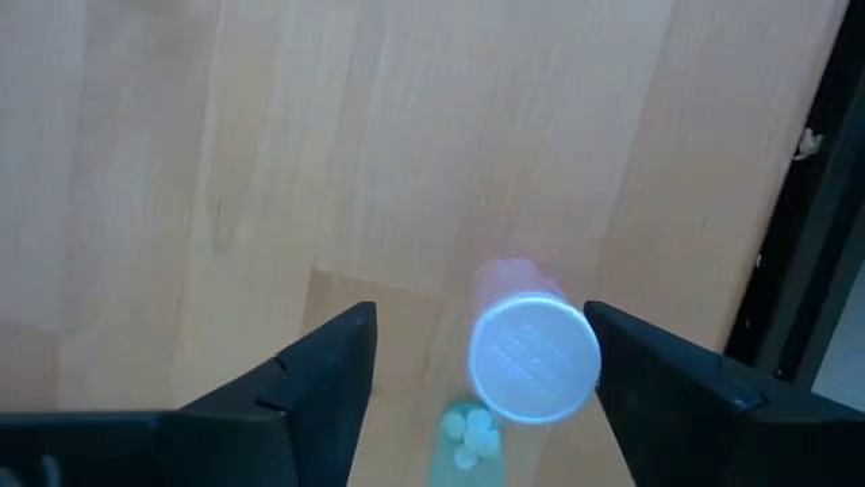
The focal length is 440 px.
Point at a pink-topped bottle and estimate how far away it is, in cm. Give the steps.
Pixel: (533, 349)
Opposite edges: (471, 337), (598, 347)
Apparent size = √((598 - 471)² + (347 - 337)²) = 127 px
True size ≈ 2.6 cm
Depth = focal length · true size / apparent size = 440 · 2.6 / 127 = 9.0 cm
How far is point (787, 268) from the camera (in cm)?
14.1
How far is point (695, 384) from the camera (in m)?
0.063
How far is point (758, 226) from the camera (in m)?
0.142
